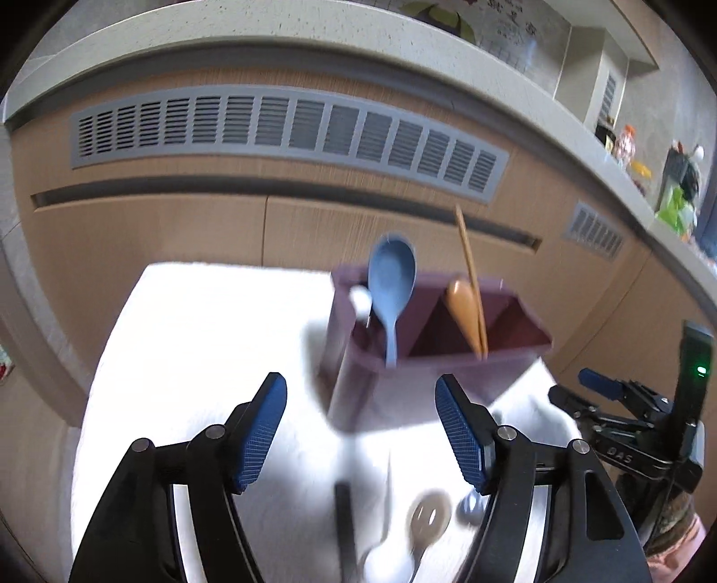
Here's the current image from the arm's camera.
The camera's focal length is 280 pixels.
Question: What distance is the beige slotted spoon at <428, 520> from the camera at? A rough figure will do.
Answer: 0.16 m

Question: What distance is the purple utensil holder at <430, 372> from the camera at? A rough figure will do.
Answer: 0.16 m

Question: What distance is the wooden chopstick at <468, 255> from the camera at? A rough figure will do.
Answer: 0.22 m

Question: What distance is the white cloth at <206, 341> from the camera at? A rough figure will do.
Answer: 0.24 m

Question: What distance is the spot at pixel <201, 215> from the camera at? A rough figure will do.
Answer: 0.29 m

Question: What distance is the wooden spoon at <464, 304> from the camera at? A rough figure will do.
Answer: 0.22 m

